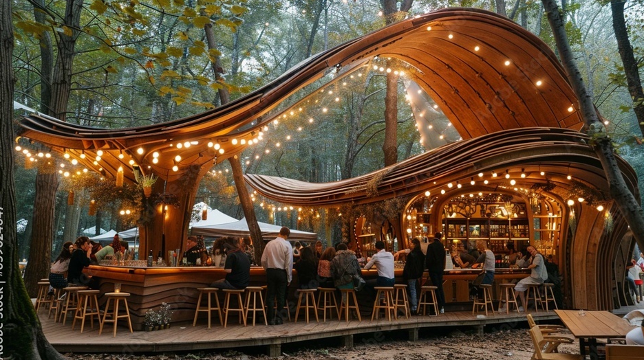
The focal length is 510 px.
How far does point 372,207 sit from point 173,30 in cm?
1687

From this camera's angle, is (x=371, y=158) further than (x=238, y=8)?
Yes

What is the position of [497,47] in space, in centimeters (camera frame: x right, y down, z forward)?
(420, -320, 1223)

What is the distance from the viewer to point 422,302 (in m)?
10.1

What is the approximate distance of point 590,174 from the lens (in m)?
10.6

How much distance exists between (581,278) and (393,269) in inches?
196

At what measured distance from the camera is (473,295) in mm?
11034

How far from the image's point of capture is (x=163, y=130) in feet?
28.6

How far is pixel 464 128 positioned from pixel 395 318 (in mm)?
7482

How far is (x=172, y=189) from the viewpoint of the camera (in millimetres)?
10742

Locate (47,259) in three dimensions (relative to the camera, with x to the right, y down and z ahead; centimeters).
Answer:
(-569, 165, 1069)

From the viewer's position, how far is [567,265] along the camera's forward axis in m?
11.7

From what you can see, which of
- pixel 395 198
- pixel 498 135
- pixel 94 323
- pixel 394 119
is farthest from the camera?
pixel 394 119

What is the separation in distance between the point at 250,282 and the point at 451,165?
4.39 m

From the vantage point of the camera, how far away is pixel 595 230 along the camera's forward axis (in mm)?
11159

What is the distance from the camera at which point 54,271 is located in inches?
346

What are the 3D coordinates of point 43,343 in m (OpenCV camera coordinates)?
(-2.34, 1.38, 4.33)

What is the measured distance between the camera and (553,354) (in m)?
5.55

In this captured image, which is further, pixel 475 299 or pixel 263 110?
pixel 475 299

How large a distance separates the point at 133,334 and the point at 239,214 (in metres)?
20.0

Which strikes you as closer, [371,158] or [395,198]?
[395,198]

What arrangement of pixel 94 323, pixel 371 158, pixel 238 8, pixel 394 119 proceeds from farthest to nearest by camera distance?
pixel 371 158
pixel 394 119
pixel 94 323
pixel 238 8

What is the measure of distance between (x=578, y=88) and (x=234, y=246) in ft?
18.0
